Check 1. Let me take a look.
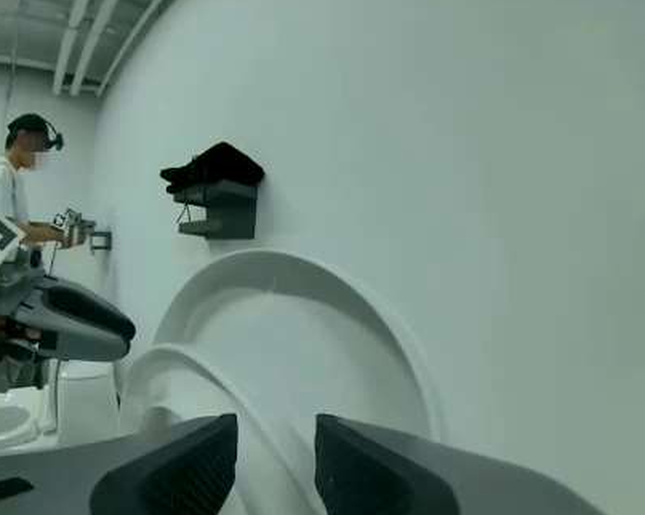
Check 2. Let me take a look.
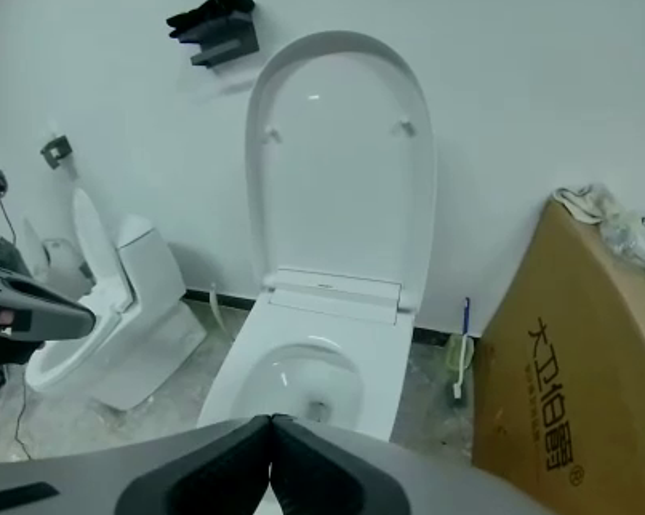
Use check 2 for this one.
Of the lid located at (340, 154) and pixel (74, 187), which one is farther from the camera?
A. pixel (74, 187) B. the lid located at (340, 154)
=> A
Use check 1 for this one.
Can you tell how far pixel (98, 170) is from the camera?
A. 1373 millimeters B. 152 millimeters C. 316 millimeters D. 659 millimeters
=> A
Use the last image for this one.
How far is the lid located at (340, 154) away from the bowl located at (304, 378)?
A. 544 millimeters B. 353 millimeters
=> A
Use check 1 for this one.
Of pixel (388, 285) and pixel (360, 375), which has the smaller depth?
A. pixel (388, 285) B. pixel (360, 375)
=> B
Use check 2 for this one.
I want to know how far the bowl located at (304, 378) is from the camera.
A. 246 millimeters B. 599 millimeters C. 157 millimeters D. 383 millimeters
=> B
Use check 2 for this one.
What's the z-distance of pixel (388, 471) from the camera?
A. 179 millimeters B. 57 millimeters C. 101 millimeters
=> B
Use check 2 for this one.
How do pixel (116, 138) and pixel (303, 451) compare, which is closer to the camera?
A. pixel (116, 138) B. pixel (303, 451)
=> B
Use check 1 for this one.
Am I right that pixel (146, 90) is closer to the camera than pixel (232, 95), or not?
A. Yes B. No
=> B
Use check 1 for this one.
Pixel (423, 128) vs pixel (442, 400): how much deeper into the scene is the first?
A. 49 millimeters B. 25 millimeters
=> A
